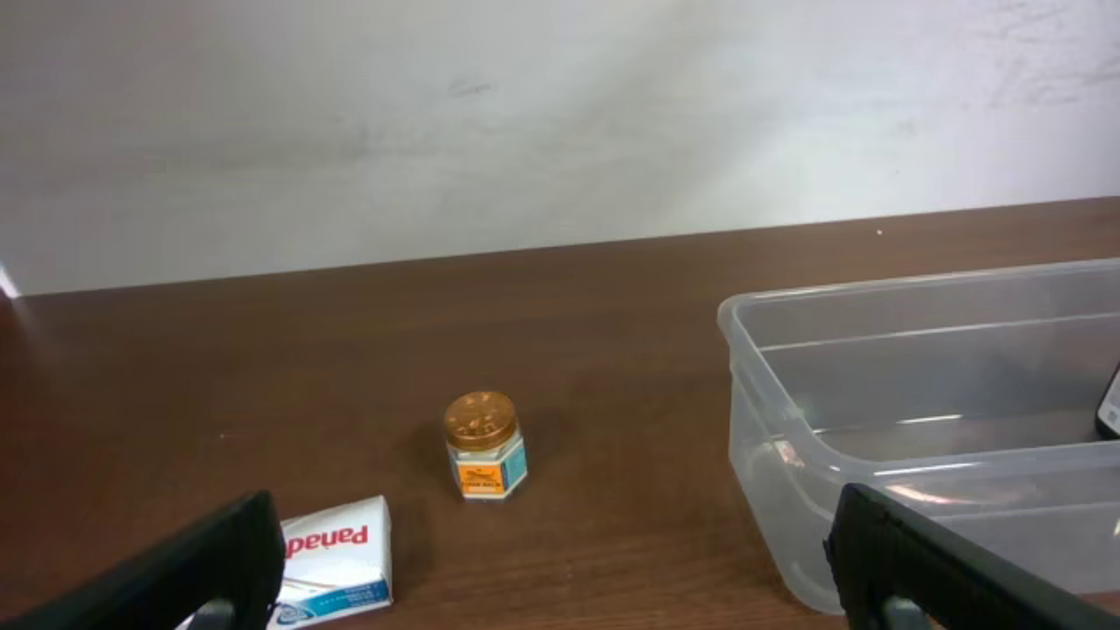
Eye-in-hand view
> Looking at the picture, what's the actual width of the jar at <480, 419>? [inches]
about 1.5 inches
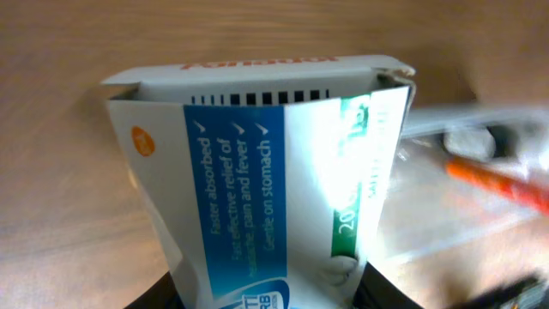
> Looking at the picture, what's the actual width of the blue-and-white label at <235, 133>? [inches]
about 0.6 inches
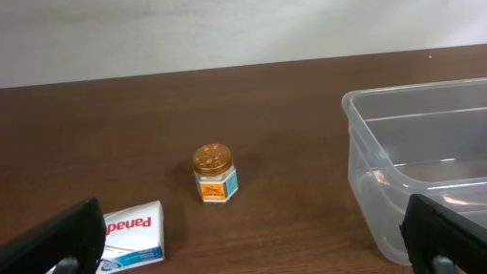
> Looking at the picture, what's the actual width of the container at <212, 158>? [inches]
about 1.6 inches
